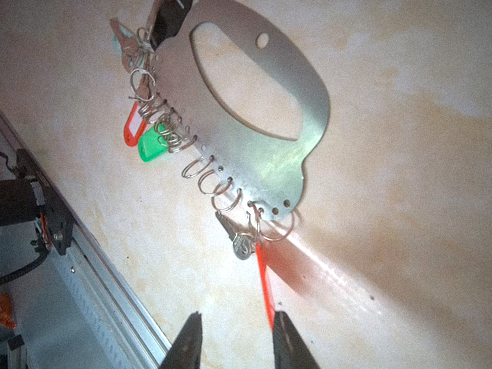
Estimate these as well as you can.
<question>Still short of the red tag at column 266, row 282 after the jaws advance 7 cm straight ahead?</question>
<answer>no</answer>
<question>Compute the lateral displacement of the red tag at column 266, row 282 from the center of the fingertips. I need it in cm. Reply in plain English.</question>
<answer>I need to move sideways to line up with the red tag at column 266, row 282, and the move is 2.2 cm right.</answer>
